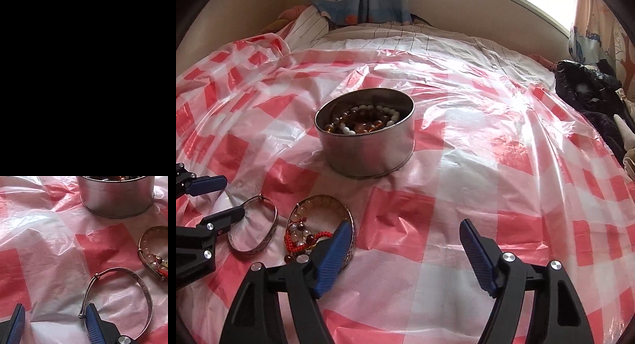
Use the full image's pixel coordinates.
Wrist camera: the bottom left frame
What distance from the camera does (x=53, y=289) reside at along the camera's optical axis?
0.416ft

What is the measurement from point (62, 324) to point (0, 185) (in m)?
0.205

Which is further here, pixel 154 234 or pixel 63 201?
pixel 63 201

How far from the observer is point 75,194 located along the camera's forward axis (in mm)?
210

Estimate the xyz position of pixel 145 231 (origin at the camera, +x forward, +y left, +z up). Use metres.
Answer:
(0.164, -0.064, 0.029)

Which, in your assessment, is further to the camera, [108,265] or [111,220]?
[111,220]

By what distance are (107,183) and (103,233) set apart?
49 millimetres

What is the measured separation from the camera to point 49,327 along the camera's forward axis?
0.114 m

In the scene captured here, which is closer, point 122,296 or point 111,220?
point 122,296

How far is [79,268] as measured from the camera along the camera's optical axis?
0.137m

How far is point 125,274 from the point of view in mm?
139

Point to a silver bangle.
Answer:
[125, 298]

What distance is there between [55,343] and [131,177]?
0.689 ft

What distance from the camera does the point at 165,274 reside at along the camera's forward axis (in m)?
0.134

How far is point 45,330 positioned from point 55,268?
0.164 ft

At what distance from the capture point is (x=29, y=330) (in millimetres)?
111

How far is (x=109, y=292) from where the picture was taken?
13.2 centimetres

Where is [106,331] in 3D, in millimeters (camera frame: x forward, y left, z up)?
(87, -13, -40)
